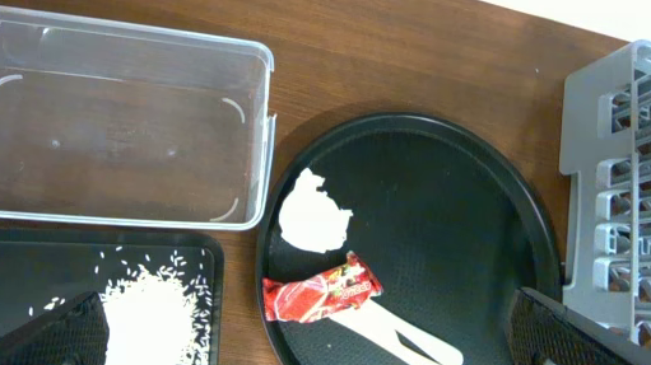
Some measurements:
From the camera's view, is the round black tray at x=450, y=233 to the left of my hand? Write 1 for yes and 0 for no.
0
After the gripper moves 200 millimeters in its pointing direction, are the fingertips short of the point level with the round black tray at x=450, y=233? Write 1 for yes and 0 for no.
1
